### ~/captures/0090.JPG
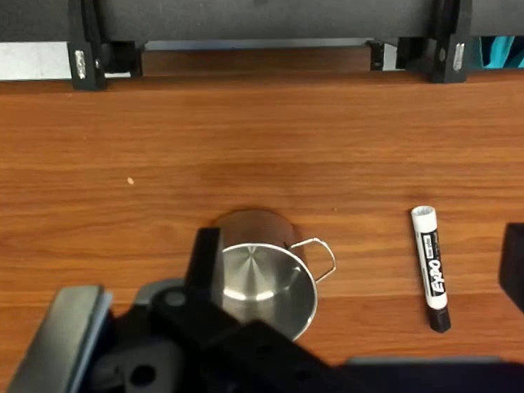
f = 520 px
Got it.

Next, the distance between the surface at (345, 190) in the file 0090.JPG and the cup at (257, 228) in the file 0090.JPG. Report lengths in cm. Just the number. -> 8
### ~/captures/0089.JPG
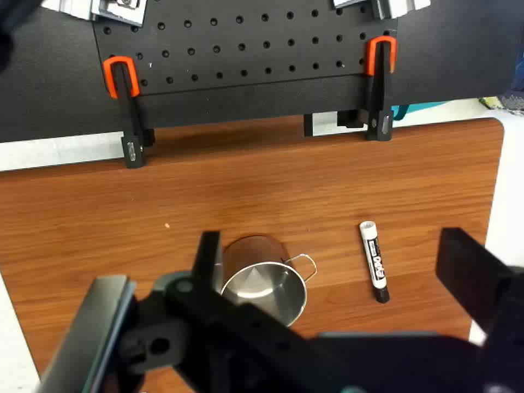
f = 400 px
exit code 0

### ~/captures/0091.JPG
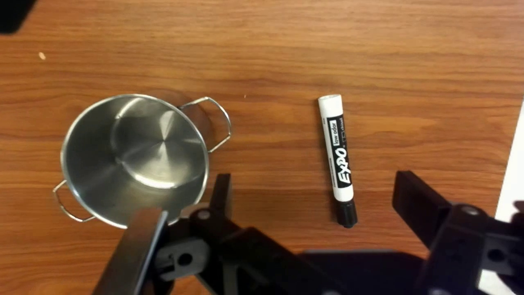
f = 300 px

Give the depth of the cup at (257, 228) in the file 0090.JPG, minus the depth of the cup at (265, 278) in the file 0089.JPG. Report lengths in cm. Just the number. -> -11
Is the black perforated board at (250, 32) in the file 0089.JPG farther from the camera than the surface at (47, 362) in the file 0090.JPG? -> yes
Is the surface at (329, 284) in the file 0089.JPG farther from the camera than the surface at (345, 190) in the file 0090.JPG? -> yes
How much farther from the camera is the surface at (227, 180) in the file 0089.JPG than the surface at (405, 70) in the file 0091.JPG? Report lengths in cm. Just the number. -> 19
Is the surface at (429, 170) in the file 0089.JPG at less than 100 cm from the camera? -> yes
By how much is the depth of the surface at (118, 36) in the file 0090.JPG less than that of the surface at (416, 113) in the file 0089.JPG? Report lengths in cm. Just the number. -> 80
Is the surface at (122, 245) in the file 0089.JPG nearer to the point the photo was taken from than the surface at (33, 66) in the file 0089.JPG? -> no
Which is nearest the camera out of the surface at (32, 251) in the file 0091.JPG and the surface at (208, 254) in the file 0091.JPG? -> surface at (208, 254) in the file 0091.JPG
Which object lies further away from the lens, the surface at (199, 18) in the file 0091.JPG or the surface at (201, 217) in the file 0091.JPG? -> surface at (199, 18) in the file 0091.JPG
